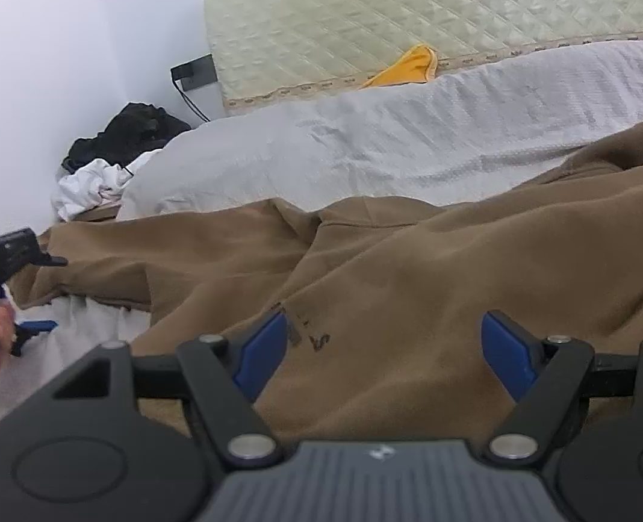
How much farther from the camera is point (x=89, y=209) than point (x=494, y=95)?
Answer: 52.2 cm
please estimate depth for the bed seen at (x=437, y=121)
Answer: 65.8 cm
Can you tell how far point (x=61, y=294) is from the camera?
Answer: 65.9 cm
Distance, point (x=162, y=58) to the bed seen at (x=437, y=121)?
Answer: 103.5 cm
Along the viewing direction, how far away is point (x=162, y=58)?
Answer: 127.8 cm
